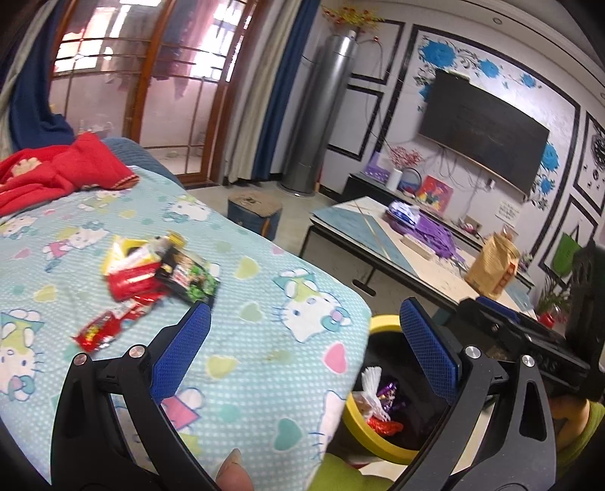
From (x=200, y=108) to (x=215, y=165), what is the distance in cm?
57.6

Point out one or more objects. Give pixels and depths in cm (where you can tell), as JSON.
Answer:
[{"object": "lowest red wrapper", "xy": [102, 329]}, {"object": "blue cartoon-print blanket", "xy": [265, 363], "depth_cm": 18.8}]

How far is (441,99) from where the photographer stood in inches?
61.47

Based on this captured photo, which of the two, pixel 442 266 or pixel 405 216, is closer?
pixel 442 266

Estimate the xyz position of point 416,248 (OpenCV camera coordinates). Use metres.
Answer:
(0.477, 0.033, 0.897)

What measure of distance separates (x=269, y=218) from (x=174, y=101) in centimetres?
129.9

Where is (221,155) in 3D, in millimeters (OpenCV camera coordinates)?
(-752, -794, 1961)

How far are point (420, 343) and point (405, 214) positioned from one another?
1062 millimetres

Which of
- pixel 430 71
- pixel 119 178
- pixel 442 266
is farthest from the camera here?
pixel 430 71

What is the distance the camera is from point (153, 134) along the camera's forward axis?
142.5cm

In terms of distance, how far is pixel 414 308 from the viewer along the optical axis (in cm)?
9.5

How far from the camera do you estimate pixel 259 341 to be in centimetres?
21.1

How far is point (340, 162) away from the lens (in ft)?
7.926

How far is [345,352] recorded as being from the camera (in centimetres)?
22.4

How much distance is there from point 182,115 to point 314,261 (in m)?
1.641

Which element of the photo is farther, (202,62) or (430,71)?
(430,71)

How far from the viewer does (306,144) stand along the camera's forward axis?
2193 millimetres

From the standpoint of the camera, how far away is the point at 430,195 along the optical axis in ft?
6.288
